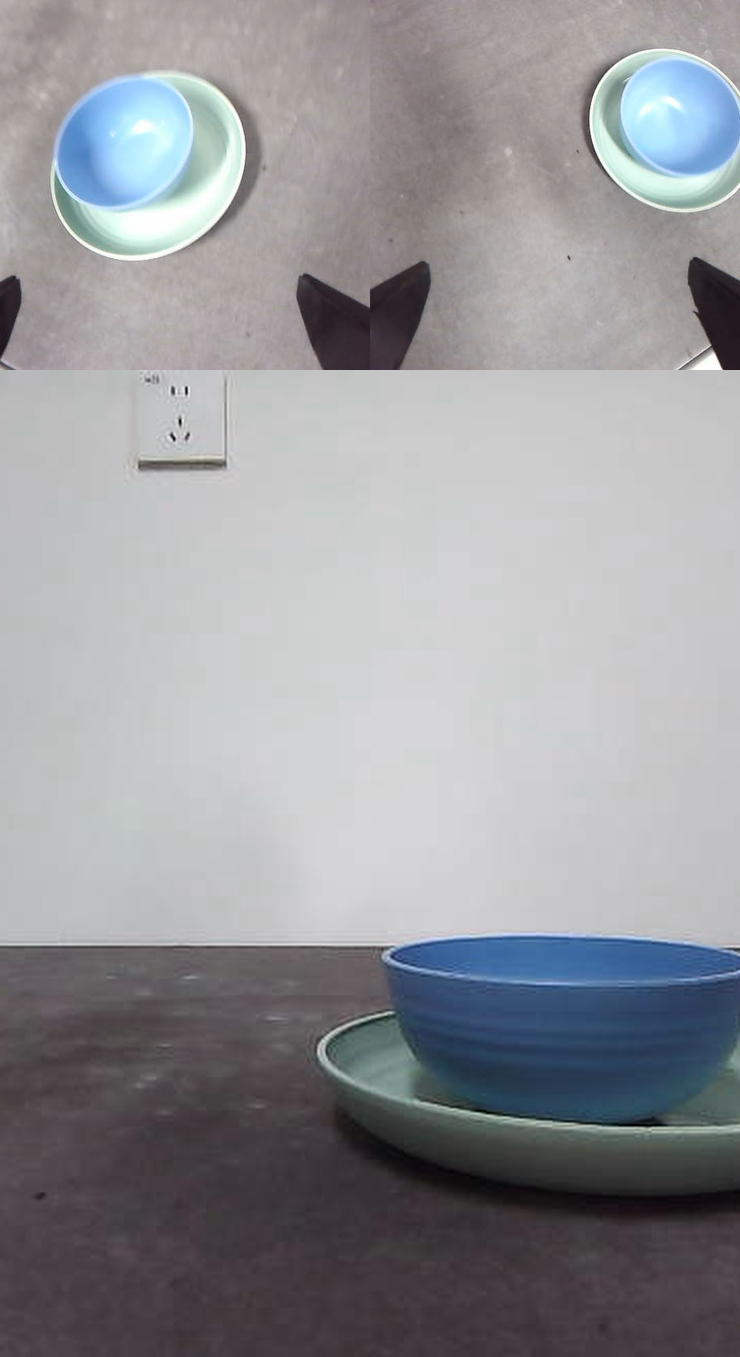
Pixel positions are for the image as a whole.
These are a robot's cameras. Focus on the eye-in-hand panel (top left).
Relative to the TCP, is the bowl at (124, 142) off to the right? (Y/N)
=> N
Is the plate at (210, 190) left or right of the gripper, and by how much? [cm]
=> right: 4.9 cm
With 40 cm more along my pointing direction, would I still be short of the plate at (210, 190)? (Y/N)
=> N
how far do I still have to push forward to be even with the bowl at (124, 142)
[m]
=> 0.296 m
